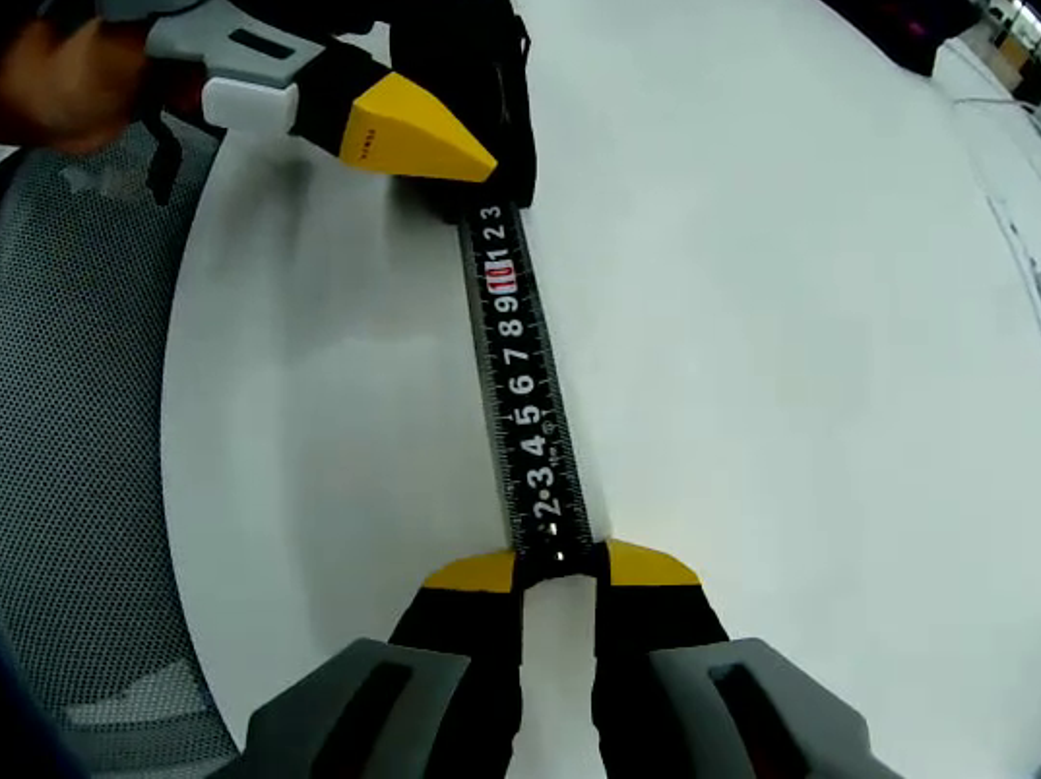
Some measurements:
The black tape measure at (532, 448) is roughly 0.9 inches across.
The camera is separated from the black tape measure at (532, 448) by 4.6 inches.
